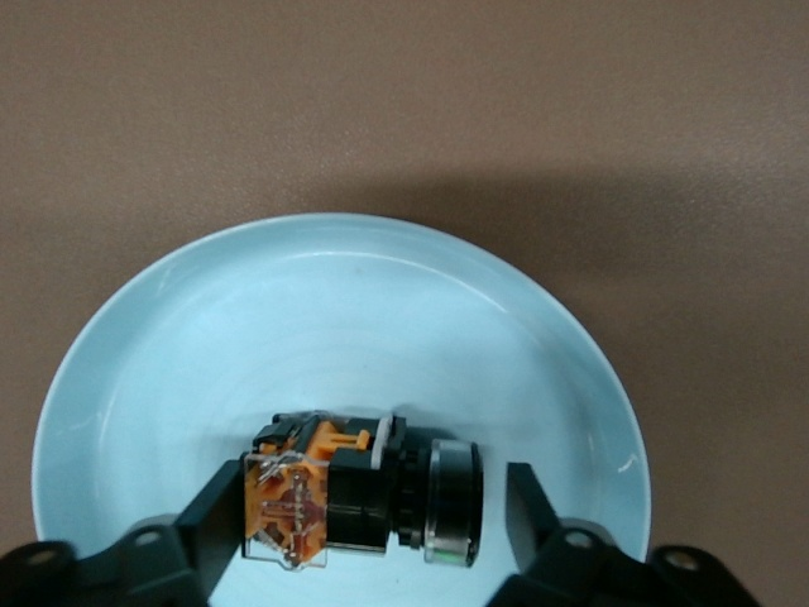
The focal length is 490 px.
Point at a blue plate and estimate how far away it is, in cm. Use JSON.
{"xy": [355, 315], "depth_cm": 14.7}
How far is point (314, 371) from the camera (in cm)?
15.1
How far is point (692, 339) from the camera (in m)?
0.154
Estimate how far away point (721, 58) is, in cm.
13.8
